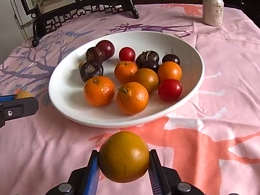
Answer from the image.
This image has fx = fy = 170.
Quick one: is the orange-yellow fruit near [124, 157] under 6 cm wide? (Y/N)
Y
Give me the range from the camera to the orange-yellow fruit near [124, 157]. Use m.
approx. 0.105 m
